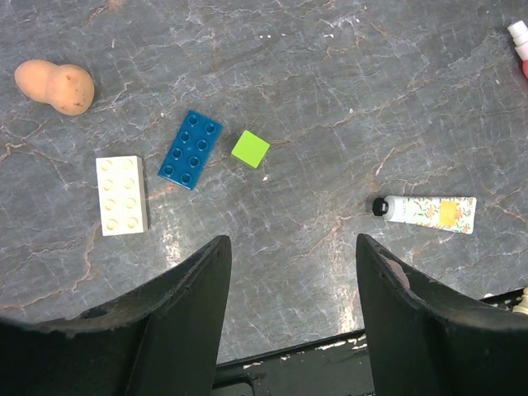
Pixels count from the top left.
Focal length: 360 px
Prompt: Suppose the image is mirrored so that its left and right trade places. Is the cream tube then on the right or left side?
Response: Left.

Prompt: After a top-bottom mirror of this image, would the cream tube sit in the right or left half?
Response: Right.

